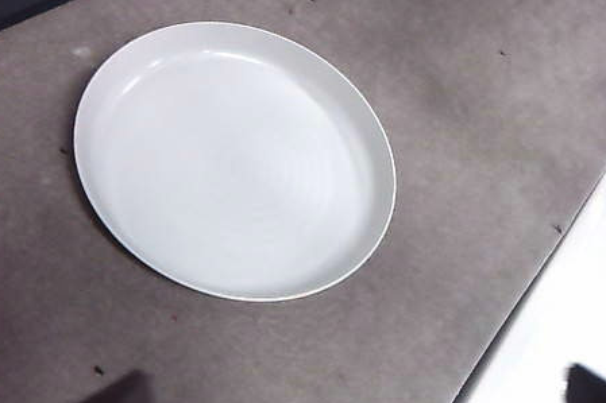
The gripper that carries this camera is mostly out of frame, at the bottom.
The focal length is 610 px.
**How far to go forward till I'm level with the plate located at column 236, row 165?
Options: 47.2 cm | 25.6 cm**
25.6 cm

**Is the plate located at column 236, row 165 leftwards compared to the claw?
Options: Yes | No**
Yes

